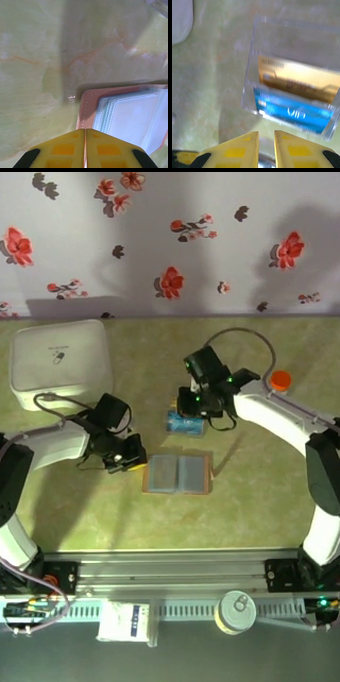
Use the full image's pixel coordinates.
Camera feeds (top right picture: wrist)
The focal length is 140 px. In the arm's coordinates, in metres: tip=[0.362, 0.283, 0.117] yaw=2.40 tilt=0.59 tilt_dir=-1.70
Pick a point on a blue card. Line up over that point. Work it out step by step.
Blue card: pixel (298, 113)
Going straight down, the gripper lands at: (289, 116)
Gap right in the picture ≈ 0.012 m
Gap up in the picture ≈ 0.004 m
Picture right, in the arm's axes = (cos(yaw), sin(yaw)) = (cos(2.40), sin(2.40)) = (-0.737, 0.675)
Picture up, in the arm's axes = (-sin(yaw), cos(yaw)) = (-0.675, -0.737)
Move = gap right · picture right + gap up · picture up = 0.012 · (-0.737, 0.675) + 0.004 · (-0.675, -0.737) = (-0.012, 0.005) m
Goal = tip + move = (0.362, 0.283) + (-0.012, 0.005) = (0.350, 0.288) m
Length of the move = √((-0.012)² + 0.005²) = 0.013 m
Lined up already (within 0.02 m)? 0.013 < 0.02, so yes
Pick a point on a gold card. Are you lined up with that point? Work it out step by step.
Gold card: pixel (301, 78)
Going straight down, the gripper lands at: (289, 116)
Gap right in the picture ≈ 0.018 m
Gap up in the picture ≈ 0.042 m
Picture right, in the arm's axes = (cos(yaw), sin(yaw)) = (cos(2.40), sin(2.40)) = (-0.737, 0.675)
Picture up, in the arm's axes = (-sin(yaw), cos(yaw)) = (-0.675, -0.737)
Move = gap right · picture right + gap up · picture up = 0.018 · (-0.737, 0.675) + 0.042 · (-0.675, -0.737) = (-0.042, -0.019) m
Goal = tip + move = (0.362, 0.283) + (-0.042, -0.019) = (0.320, 0.264) m
Length of the move = √((-0.042)² + (-0.019)²) = 0.046 m
Lined up (within 0.02 m)? 0.046 ≥ 0.02, so no
